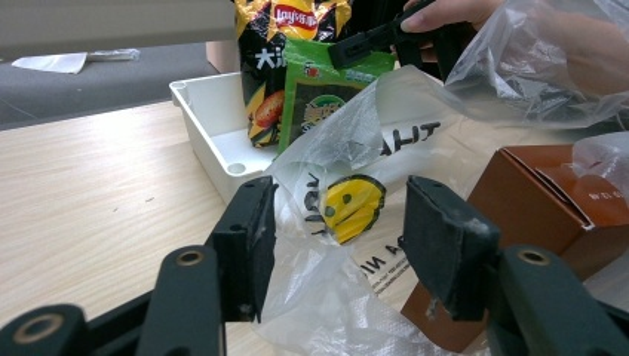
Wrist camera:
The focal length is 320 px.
Q: What's the depth of the surface at (359, 248) in this frame? Answer in m.
A: Approximately 0.33 m.
Q: What is the distance between the camera and the surface at (447, 199)? Answer in m.
A: Approximately 0.09 m.
Q: Which is the far one, the surface at (347, 92) or the surface at (457, 257)?
A: The surface at (347, 92).
Q: How much is the distance from the surface at (457, 257) to the surface at (359, 248)? Answer in m.
A: Approximately 0.26 m.
